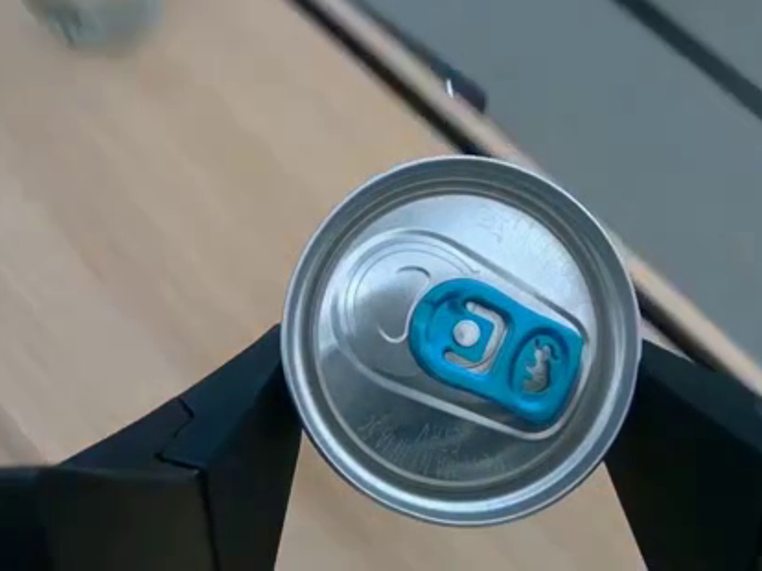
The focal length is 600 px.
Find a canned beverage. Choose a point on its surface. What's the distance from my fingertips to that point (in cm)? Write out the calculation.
Where the fingertips would meet: at (454, 344), depth ≈ 10.9 cm
Canned beverage: at (461, 315), depth ≈ 8.8 cm
Ahead = object depth − fingertip depth = 8.8 − 10.9 = -2.1 cm
Right of the fingertips ≈ -0.1 cm
Down from the fingertips ≈ -0.8 cm
Distance = √(ahead² + right² + down²) = √((-2.1)² + (-0.1)² + (-0.8)²) = 2.2 cm
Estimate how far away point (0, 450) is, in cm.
25.1
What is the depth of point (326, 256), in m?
0.09
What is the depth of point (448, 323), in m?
0.09
